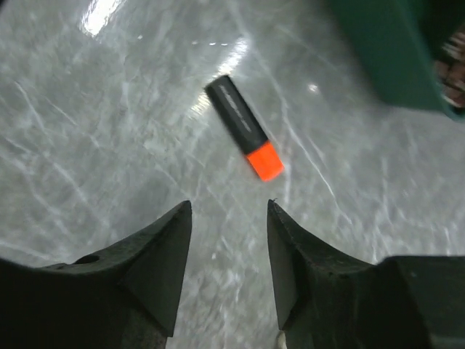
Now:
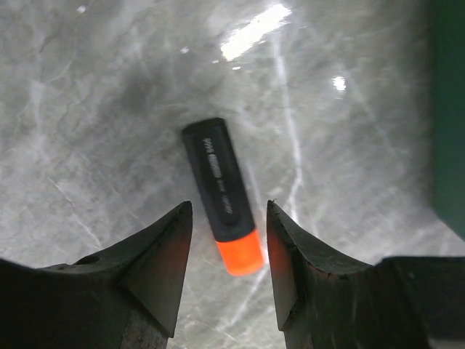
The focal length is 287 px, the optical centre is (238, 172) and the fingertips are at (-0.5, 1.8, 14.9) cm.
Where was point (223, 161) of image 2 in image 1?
[235, 98]
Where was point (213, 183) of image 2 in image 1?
[233, 112]
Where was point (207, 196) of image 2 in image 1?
[232, 125]
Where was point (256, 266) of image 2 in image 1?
[279, 169]
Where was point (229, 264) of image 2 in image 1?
[261, 172]
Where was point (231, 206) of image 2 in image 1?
[249, 127]
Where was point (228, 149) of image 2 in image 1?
[235, 91]
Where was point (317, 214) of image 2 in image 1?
[306, 126]
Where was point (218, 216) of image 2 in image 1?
[243, 135]
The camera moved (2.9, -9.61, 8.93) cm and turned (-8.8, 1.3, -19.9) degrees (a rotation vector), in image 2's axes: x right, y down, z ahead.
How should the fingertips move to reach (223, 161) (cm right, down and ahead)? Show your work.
In image 1: (235, 98)
Lens distortion: small
Corrected for the turn = (235, 98) rotated by (8.8, -1.3, 19.9) degrees = (263, 52)
Parallax in y = 52 − 161 = -109 px
Pixels from centre = 52 − 172 = -120 px
Depth = (focal length × move down − pixels from centre × move ahead) / parallax = (287 × (-9.61) − (-120) × 8.93) / (-109) = (-2758.07 − (-1071.6)) / (-109) = -1686.47 / (-109) = 15.5 cm
Right of the camera = (x − centre x) × depth / focal length = (223 − 238) × 15.5 / 287 = -0.8 cm
Down from the camera = (y − centre y) × depth / focal length = (161 − 172) × 15.5 / 287 = -0.6 cm
From the fingertips = (right, down, depth) − fingertips = (-0.8, -0.6, 15.5) − (-0.5, 1.8, 14.9) = (-0.3, -2.4, 0.6) cm
If I closed now, would that point be between the fingertips? no
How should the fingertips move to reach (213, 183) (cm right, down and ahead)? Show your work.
In image 1: (233, 112)
Lens distortion: small
Corrected for the turn = (233, 112) rotated by (8.8, -1.3, 19.9) degrees = (256, 66)
Parallax in y = 66 − 183 = -117 px
Pixels from centre = 66 − 172 = -106 px
Depth = (focal length × move down − pixels from centre × move ahead) / parallax = (287 × (-9.61) − (-106) × 8.93) / (-117) = (-2758.07 − (-946.58)) / (-117) = -1811.49 / (-117) = 15.5 cm
Right of the camera = (x − centre x) × depth / focal length = (213 − 238) × 15.5 / 287 = -1.4 cm
Down from the camera = (y − centre y) × depth / focal length = (183 − 172) × 15.5 / 287 = 0.6 cm
From the fingertips = (right, down, depth) − fingertips = (-1.4, 0.6, 15.5) − (-0.5, 1.8, 14.9) = (-0.9, -1.2, 0.6) cm
If I closed now, would that point be between the fingertips? maybe
